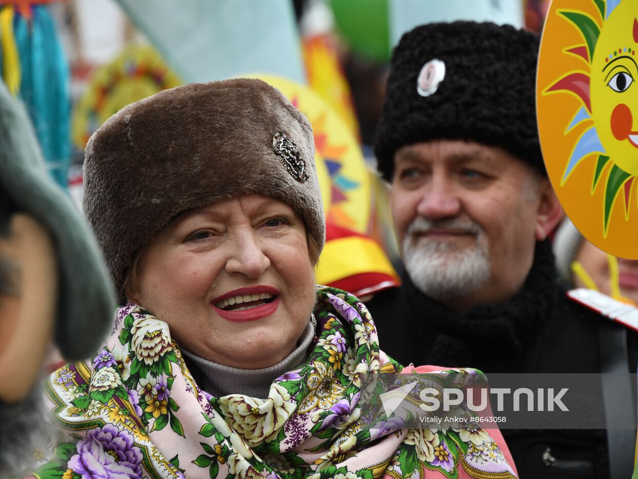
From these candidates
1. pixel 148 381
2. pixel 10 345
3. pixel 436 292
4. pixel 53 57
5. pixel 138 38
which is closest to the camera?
pixel 10 345

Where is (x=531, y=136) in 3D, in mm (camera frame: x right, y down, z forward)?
(713, -346, 6233)

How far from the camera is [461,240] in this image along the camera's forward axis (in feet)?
20.6

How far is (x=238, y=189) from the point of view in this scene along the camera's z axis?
12.8 feet

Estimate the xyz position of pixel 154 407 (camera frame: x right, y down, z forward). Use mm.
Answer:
(-331, 339, 3747)

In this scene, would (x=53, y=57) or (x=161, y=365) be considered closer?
(x=161, y=365)

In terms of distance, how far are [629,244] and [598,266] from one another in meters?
3.78

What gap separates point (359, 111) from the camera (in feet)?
62.2

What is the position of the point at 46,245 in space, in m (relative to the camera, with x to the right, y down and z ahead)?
(-0.31, 0.01, 2.10)

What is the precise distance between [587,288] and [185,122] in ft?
11.9

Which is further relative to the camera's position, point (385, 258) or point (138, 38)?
point (138, 38)

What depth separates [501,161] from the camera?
629 cm

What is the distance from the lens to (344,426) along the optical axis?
13.0 feet

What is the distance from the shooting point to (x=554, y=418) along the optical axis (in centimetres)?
552

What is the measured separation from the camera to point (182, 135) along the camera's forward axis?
12.8 ft

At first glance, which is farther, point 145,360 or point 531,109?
point 531,109

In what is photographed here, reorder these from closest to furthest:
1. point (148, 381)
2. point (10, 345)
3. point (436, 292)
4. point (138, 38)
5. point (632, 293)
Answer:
1. point (10, 345)
2. point (148, 381)
3. point (436, 292)
4. point (632, 293)
5. point (138, 38)

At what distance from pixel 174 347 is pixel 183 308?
0.15 metres

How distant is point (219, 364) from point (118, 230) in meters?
0.36

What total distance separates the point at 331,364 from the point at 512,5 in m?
4.71

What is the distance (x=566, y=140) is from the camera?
14.0 ft

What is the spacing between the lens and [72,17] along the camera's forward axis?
18411 millimetres

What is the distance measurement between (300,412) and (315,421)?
46mm
